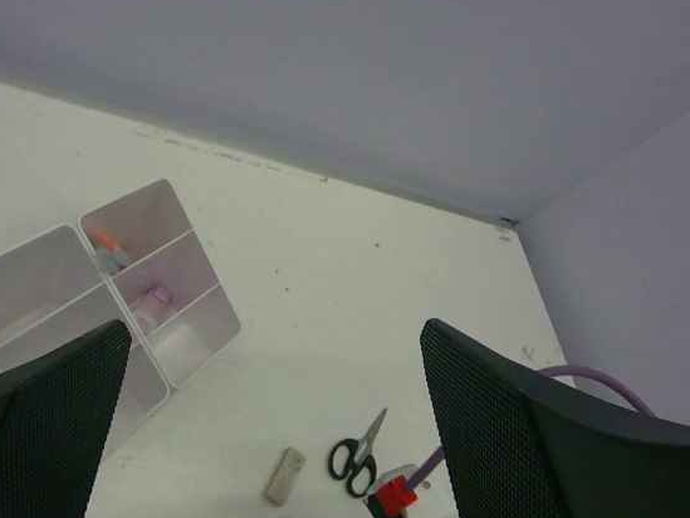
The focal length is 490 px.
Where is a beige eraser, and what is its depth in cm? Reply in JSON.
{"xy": [292, 463], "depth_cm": 49.6}
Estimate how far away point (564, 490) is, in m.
0.08
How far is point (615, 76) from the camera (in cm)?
67.7
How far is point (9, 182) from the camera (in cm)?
49.5
